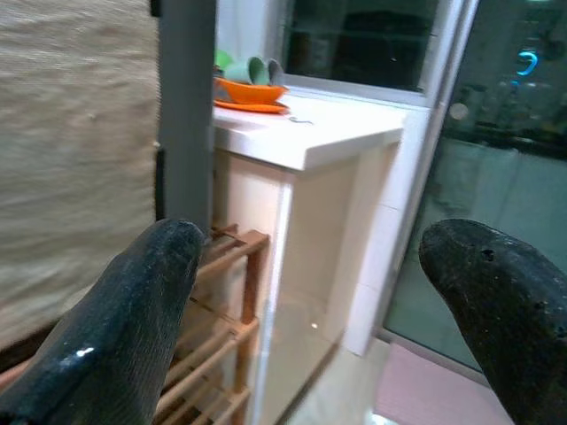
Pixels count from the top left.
In this photo, of the orange dish at (252, 93) and the point at (502, 282), the one closer to the camera is the point at (502, 282).
In terms of distance to the camera, between the point at (245, 110) and the point at (291, 208) the larger belongs to the point at (245, 110).
Measured in 3D, the distance from the point at (501, 285) to the orange dish at (252, 93) is 33.1 inches.
